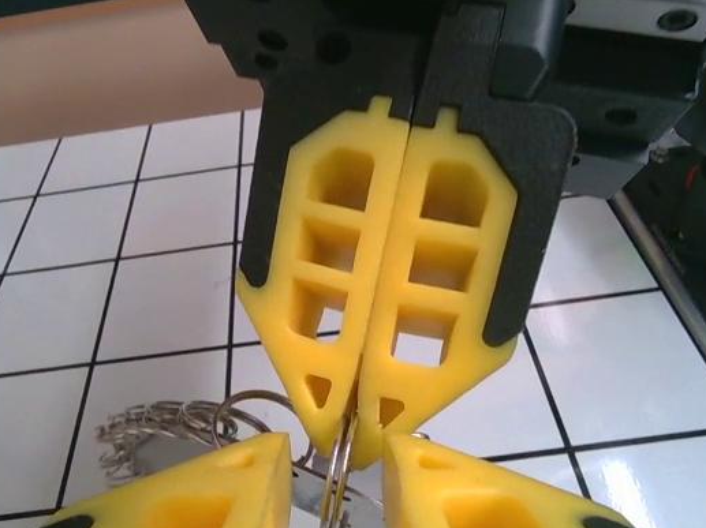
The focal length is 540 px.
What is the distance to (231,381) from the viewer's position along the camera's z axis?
35.7 centimetres

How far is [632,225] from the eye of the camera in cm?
41.2

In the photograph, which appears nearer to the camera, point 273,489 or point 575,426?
point 273,489

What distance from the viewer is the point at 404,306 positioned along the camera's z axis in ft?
0.313

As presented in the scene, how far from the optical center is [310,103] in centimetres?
9.4

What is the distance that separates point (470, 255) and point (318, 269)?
0.027 meters

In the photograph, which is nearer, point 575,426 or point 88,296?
point 575,426

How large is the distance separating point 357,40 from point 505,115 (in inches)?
1.15

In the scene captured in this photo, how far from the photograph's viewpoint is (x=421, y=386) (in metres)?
0.096

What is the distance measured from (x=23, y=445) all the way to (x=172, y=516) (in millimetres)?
337

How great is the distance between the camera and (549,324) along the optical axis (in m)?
0.365

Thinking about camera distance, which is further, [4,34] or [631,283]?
[4,34]

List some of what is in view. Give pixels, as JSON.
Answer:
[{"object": "thin grey keyring", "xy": [333, 498]}]

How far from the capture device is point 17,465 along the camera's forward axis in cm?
33.0

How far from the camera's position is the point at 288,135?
0.095 metres

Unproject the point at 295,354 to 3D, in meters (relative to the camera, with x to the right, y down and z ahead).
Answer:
(-0.011, 0.016, 0.099)

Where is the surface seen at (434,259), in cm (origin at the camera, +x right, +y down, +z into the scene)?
(1.5, -0.1, 10.0)

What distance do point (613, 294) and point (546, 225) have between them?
323mm
